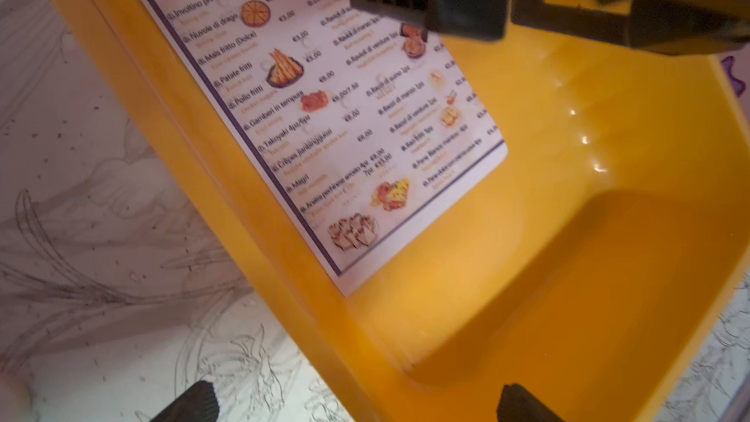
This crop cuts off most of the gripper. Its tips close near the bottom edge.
<question>How far would my fingertips travel in a straight line to get to the yellow tray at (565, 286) (centimetres)? Round it.</question>
<answer>17</answer>
<question>Report the distance the pale Special Menu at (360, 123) lies ahead of the fingertips along the gripper's heading. Report lengths in centimetres. Round it.</question>
<answer>12</answer>
<question>Horizontal and vertical move so the jaws point at the pale Special Menu (centimetres)? Round it.</question>
<answer>0 to the right; 6 up</answer>
